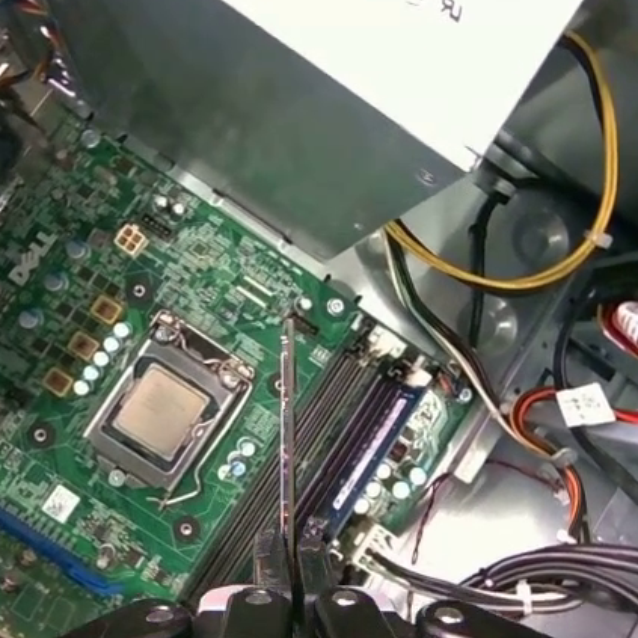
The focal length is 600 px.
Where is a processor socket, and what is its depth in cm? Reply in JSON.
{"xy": [183, 389], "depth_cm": 25.7}
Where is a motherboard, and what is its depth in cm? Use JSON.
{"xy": [52, 451], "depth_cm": 25.6}
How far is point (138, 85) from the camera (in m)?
0.209
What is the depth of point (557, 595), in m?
0.216
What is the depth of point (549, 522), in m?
0.293
